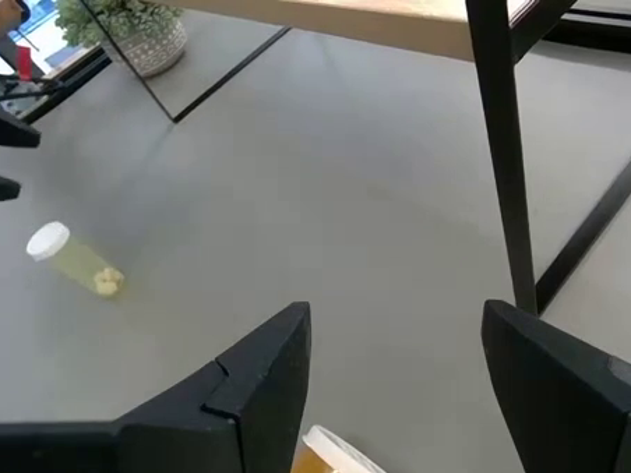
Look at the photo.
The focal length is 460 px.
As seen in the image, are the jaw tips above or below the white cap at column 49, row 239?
The jaw tips appear below the white cap at column 49, row 239 in the image.
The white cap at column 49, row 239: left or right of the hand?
Going by the photo, left.
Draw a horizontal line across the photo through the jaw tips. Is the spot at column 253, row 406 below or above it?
In the photo, the spot at column 253, row 406 is below the jaw tips.
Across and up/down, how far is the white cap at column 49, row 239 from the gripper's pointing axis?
Move 21.3 centimeters left and 4.2 centimeters down.
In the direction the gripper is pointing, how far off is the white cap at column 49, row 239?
It's 18.0 centimeters.
